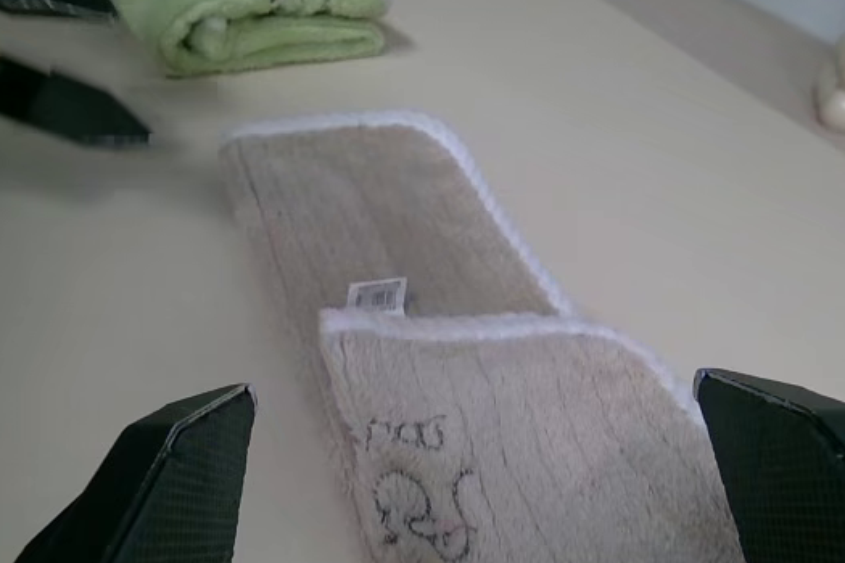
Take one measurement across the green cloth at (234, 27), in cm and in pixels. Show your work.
True span ≈ 15.3 cm
Endpoints: (131, 27), (377, 27)
Apparent span = 377 − 131 = 246 px
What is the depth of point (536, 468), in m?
0.21
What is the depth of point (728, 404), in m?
0.09
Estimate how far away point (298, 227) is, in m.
0.28
